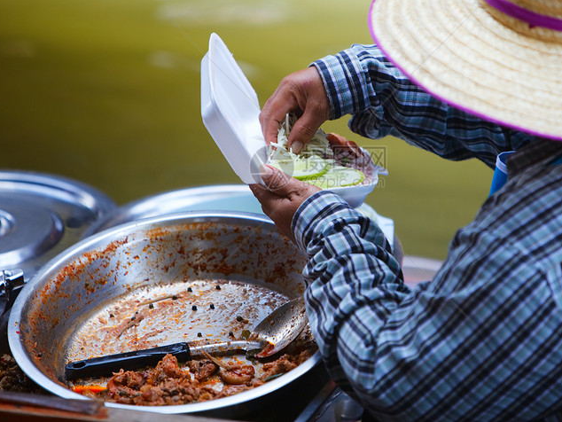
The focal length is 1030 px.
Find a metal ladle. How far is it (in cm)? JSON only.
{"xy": [257, 339], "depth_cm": 138.9}
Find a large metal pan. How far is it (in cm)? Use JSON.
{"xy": [146, 275], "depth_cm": 152.6}
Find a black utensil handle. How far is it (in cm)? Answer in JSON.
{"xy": [124, 361], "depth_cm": 132.1}
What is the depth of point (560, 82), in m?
1.152
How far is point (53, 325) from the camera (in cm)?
139.8
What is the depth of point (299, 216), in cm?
130.5
